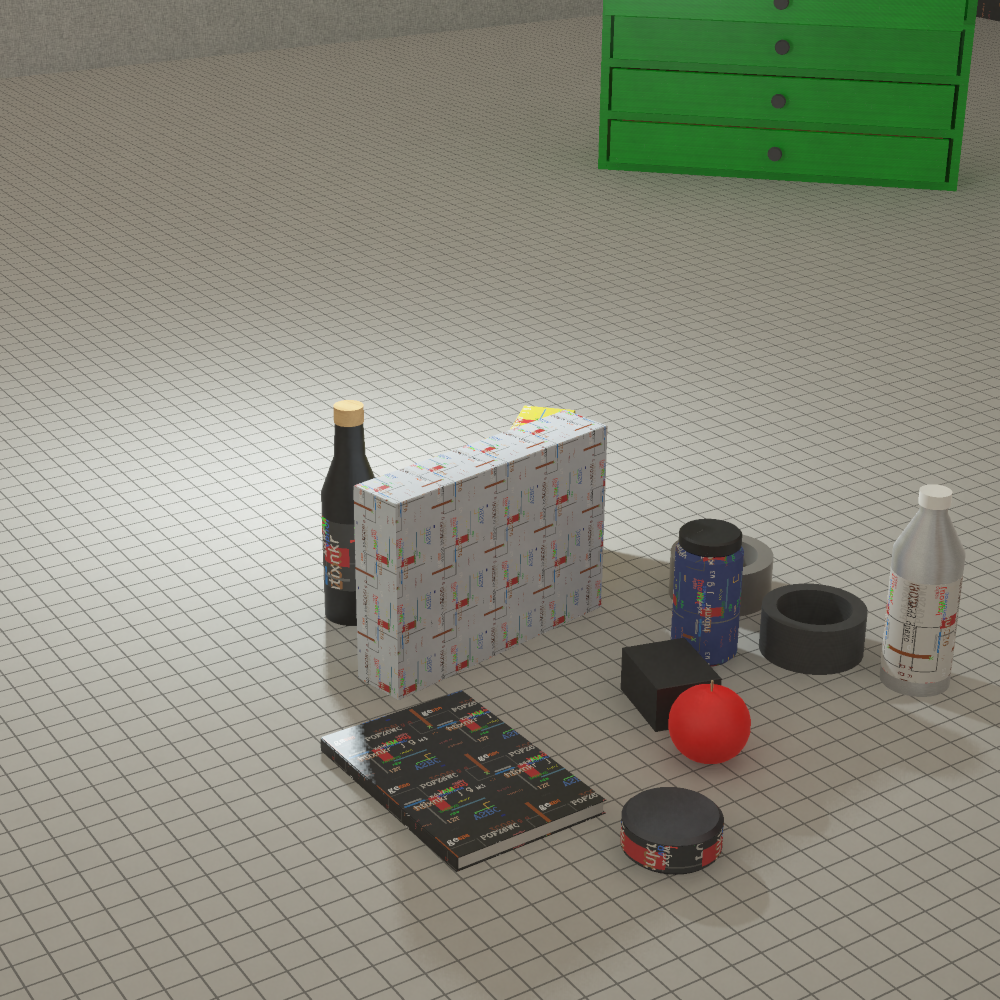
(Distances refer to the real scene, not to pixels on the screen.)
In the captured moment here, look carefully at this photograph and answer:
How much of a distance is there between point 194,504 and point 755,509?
65.7 centimetres

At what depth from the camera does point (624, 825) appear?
154.4 centimetres

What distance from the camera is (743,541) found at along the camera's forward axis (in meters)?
2.002

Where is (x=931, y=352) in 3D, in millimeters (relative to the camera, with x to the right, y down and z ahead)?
(622, -213, 2699)

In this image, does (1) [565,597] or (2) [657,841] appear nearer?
(2) [657,841]

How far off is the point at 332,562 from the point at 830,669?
20.01 inches

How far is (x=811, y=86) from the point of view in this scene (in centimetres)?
349.3

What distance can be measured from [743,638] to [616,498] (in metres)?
0.363

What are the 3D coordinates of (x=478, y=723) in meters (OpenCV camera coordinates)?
(-0.020, 0.205, 1.720)

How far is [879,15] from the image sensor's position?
3.308 metres

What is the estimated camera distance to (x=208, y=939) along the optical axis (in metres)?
1.449

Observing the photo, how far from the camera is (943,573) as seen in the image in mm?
1746

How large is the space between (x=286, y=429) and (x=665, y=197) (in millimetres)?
1295

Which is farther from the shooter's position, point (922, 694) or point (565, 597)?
point (565, 597)

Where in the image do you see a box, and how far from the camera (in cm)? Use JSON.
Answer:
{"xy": [662, 677], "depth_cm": 173.5}

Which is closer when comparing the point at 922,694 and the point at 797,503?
the point at 922,694

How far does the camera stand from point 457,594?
179.7cm

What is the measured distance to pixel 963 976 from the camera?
1417mm
